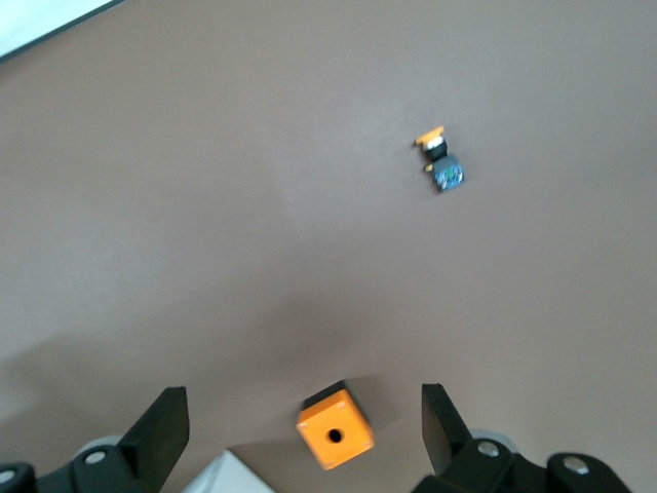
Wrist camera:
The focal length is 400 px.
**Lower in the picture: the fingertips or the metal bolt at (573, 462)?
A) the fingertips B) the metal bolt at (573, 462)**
B

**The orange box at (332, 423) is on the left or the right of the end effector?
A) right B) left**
A

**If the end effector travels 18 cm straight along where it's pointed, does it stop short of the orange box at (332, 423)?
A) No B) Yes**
B

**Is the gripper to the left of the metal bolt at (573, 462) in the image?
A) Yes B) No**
A

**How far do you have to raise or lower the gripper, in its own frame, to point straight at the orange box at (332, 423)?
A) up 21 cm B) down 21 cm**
B

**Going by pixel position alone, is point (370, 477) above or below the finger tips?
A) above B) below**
B

